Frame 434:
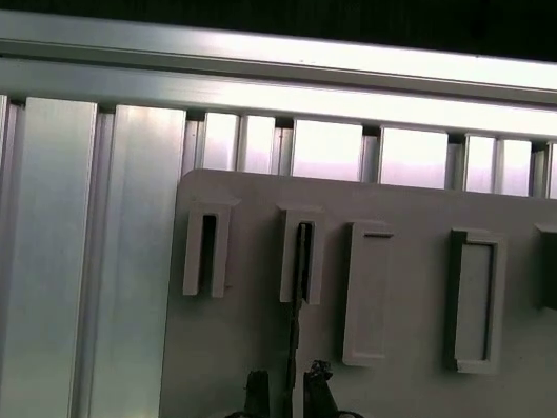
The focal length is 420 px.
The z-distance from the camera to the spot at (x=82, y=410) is 177 mm.
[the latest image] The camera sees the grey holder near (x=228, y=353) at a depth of 177 mm.
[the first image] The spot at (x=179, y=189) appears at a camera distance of 176 mm.
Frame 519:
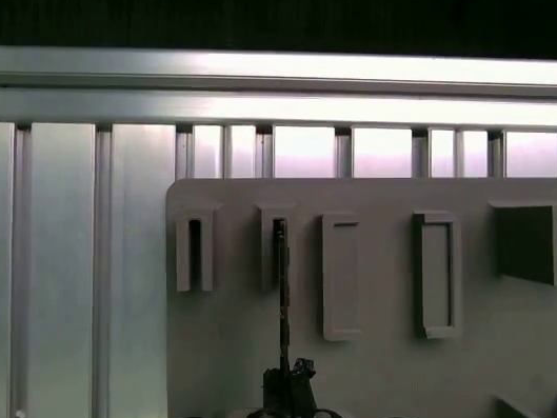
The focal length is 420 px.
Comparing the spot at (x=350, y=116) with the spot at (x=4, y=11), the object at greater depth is the spot at (x=4, y=11).
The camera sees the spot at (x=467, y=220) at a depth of 210 mm.
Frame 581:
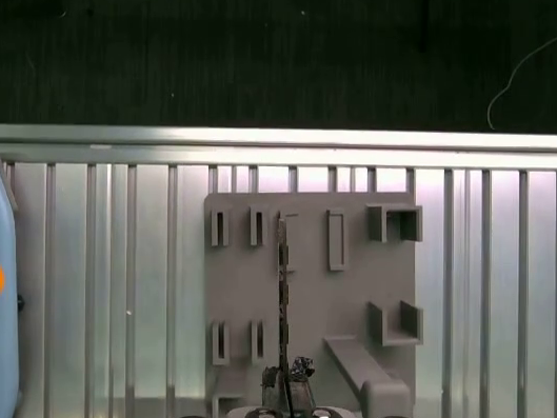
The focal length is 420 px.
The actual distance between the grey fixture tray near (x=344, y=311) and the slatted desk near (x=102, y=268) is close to 240 mm.
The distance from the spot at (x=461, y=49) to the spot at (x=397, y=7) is 236 mm.
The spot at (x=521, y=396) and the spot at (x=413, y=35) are 1128 mm apart.
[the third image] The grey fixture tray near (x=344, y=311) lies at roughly 413 mm from the camera.
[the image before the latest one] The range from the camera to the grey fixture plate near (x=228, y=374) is 199 mm.
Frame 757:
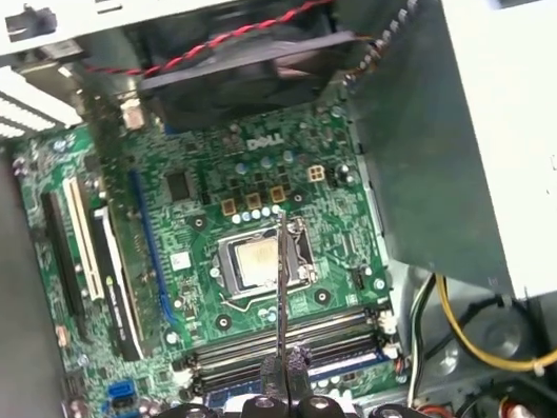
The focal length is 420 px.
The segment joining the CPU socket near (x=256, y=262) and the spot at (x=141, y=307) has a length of 92 mm.
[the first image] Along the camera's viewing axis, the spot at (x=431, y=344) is 184 mm out.
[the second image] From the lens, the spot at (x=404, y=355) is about 206 mm away.
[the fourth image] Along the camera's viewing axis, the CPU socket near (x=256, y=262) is 302 mm out.
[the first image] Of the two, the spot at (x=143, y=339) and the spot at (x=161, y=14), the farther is the spot at (x=161, y=14).
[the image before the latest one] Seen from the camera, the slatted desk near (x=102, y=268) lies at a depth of 398 mm.
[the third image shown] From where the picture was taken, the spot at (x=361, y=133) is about 422 mm away.
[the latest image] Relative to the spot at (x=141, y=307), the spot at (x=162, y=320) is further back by 63 mm.
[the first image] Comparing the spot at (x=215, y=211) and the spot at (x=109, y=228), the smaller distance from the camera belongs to the spot at (x=215, y=211).
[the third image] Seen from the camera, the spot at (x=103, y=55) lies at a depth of 1198 mm.
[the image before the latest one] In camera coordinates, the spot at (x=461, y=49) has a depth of 1305 mm.
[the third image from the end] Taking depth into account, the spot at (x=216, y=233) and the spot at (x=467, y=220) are 123 mm apart.
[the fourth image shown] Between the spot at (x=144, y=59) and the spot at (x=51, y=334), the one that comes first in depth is the spot at (x=144, y=59).
